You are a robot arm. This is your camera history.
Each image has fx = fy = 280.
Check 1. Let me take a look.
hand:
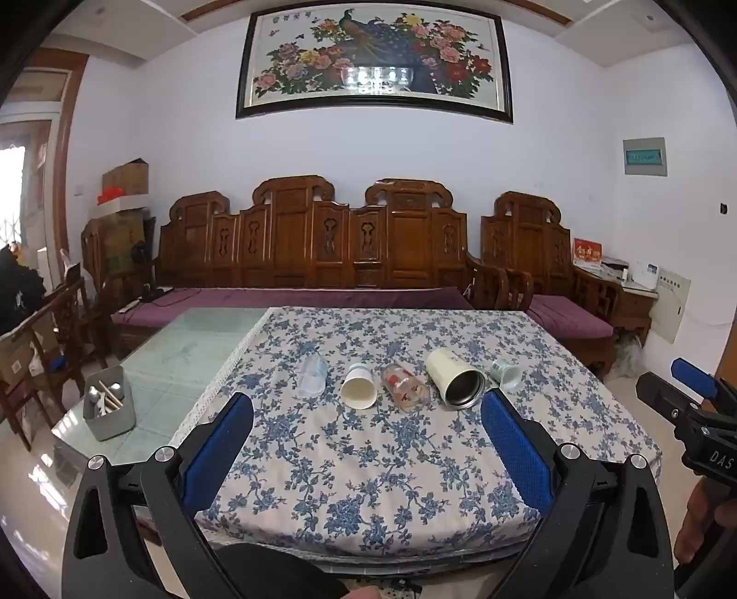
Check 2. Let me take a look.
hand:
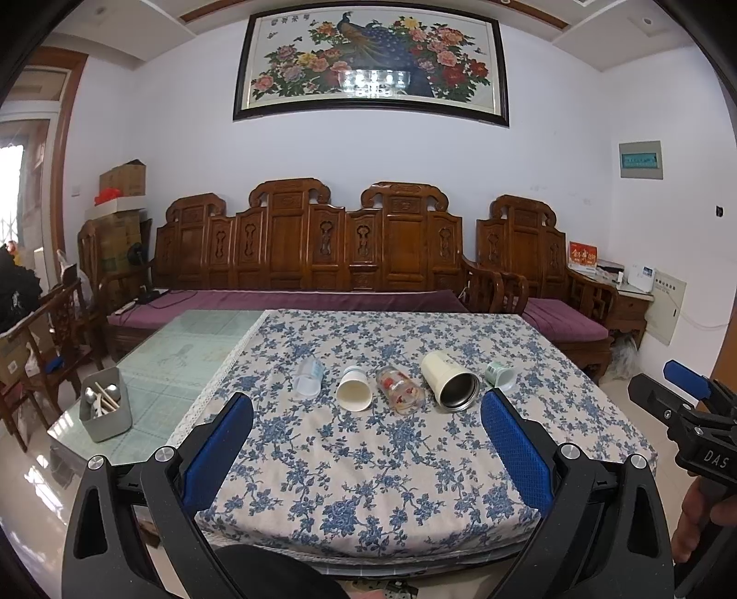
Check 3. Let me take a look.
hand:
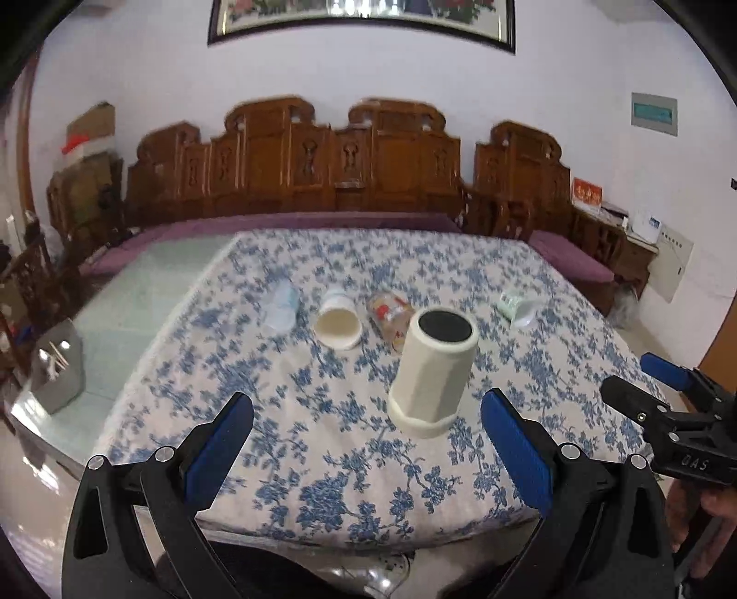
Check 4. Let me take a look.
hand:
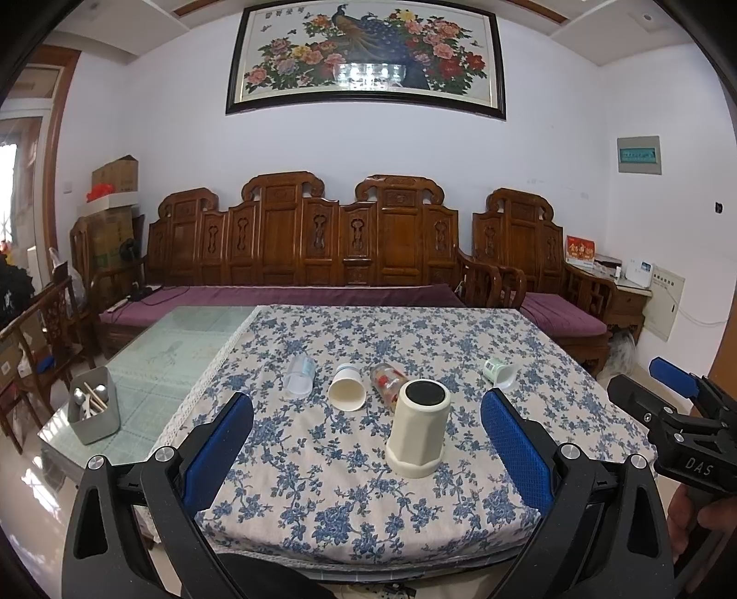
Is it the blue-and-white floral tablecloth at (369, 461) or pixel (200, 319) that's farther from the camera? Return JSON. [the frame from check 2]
{"value": "pixel (200, 319)"}
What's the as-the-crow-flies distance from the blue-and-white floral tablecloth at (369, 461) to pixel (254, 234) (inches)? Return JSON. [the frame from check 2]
{"value_in": 62}
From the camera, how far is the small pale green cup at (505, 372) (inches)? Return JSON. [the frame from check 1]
{"value_in": 22}
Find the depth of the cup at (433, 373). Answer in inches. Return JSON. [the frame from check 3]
{"value_in": 10}
